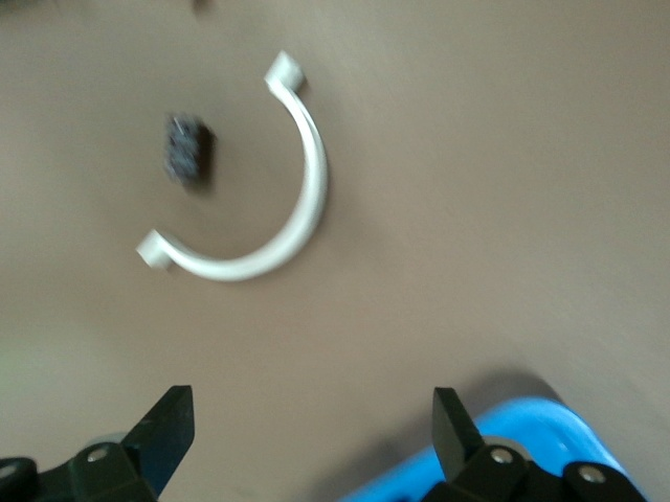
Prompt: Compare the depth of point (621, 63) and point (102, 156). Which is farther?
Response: point (102, 156)

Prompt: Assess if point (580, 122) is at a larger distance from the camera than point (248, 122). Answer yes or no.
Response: no

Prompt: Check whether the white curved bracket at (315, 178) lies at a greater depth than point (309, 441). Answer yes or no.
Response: no

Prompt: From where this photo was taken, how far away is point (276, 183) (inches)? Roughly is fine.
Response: 13 in

